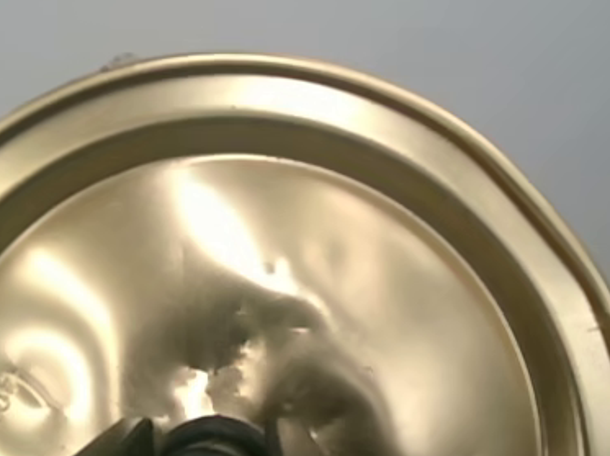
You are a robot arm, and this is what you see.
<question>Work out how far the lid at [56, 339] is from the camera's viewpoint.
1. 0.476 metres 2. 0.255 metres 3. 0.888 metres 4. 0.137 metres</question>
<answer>4</answer>
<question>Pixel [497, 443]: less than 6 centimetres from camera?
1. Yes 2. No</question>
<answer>2</answer>
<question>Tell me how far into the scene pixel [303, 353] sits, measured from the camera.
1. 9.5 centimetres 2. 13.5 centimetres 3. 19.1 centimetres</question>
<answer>2</answer>
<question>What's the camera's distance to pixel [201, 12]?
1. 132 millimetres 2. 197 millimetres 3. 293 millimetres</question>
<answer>3</answer>
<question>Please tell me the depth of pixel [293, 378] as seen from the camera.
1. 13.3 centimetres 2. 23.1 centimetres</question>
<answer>1</answer>
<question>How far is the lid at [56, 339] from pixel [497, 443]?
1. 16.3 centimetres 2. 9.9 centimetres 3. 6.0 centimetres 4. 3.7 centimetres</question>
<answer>2</answer>
